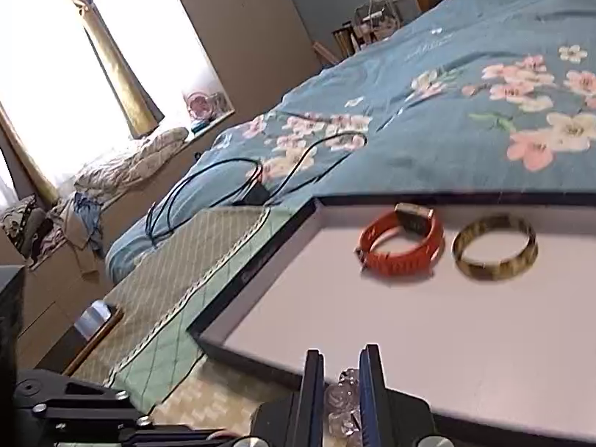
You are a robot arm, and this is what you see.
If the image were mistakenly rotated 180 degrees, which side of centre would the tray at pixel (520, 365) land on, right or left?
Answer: left
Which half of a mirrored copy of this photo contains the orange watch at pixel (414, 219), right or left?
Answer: left
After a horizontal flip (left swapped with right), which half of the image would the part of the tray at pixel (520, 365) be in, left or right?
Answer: left
